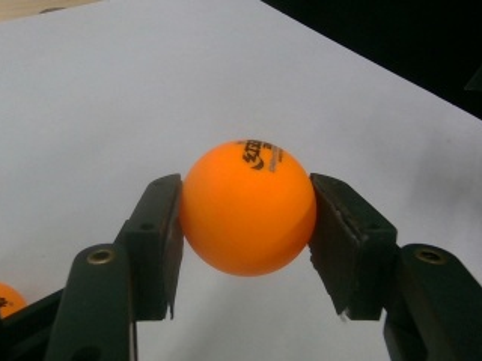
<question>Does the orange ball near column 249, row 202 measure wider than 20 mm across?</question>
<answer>Yes.</answer>
